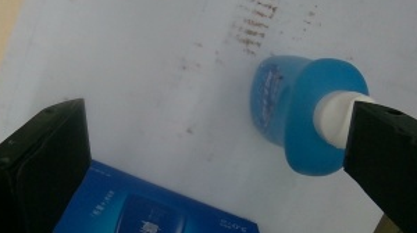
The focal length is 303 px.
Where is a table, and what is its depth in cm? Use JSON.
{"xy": [135, 31], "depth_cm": 35.5}
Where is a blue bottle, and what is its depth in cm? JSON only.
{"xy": [298, 110], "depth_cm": 19.3}
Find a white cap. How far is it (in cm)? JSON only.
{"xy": [336, 118], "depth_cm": 16.4}
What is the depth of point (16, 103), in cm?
37.3
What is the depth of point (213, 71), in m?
0.36
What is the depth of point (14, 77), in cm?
36.9
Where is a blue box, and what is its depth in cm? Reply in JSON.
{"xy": [160, 221], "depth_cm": 29.5}
